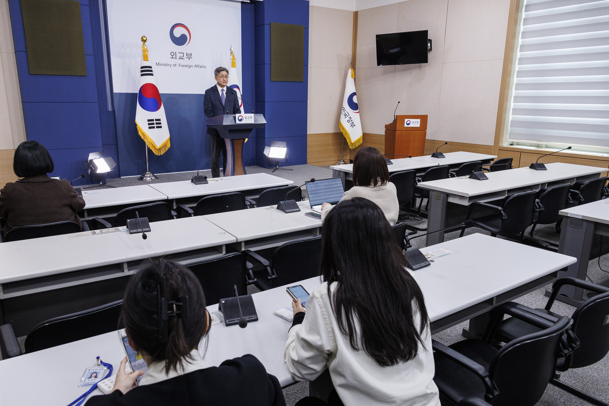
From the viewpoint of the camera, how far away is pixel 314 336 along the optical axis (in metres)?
1.17

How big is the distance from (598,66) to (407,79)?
328cm

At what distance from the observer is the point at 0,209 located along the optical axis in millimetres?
2651

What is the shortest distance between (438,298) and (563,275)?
2.14 m

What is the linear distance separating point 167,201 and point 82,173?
3.50 m

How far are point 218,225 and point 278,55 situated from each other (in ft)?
19.8

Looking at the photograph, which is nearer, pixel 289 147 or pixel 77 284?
pixel 77 284

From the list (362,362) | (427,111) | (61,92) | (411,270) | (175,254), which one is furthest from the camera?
(427,111)

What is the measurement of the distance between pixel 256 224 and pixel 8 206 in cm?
159

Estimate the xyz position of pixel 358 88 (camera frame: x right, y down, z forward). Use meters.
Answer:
(1.22, -2.58, 9.50)

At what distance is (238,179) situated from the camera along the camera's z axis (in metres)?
4.32

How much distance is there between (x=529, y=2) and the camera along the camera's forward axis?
21.9ft

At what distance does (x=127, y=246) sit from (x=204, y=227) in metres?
0.52

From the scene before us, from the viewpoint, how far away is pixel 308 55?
8.59 meters

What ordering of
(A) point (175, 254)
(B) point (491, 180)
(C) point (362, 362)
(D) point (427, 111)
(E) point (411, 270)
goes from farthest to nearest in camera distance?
(D) point (427, 111)
(B) point (491, 180)
(A) point (175, 254)
(E) point (411, 270)
(C) point (362, 362)

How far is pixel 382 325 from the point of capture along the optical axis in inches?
43.5

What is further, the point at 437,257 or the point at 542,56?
the point at 542,56

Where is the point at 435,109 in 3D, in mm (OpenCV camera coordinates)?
(2507, -1787, 8074)

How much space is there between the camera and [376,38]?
8514mm

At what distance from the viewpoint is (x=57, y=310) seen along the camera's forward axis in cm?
222

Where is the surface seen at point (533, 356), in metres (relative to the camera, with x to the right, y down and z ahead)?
(0.79, 0.53, 1.45)

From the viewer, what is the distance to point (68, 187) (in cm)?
282

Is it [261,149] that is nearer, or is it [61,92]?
[61,92]
